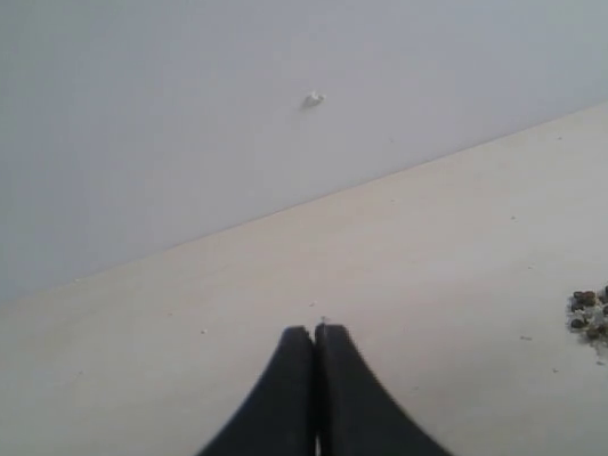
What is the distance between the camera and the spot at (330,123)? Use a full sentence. Seen from the camera, the spot at (330,123) lies at a depth of 26.2 inches.
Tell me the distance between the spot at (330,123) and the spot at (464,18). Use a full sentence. The vector from the spot at (330,123) to the spot at (464,18) has a length of 7.6 inches.
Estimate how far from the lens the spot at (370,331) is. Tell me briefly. The depth of the spot at (370,331) is 18.0 inches.
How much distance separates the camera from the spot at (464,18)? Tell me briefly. The depth at the spot at (464,18) is 25.2 inches.
